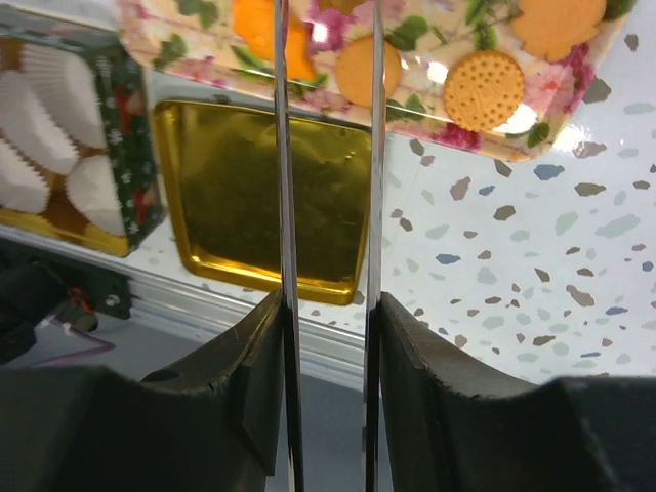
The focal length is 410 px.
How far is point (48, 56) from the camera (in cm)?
27.9
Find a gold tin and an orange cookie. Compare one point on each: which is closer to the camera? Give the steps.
Gold tin: pixel (217, 148), depth ≈ 32.2 cm
Orange cookie: pixel (484, 86), depth ≈ 24.2 cm
Compare the depths: 24.2 < 32.2
Closer: orange cookie
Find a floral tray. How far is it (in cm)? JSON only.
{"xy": [186, 38], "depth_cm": 27.4}
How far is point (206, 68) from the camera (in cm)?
27.8
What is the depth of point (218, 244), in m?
0.39
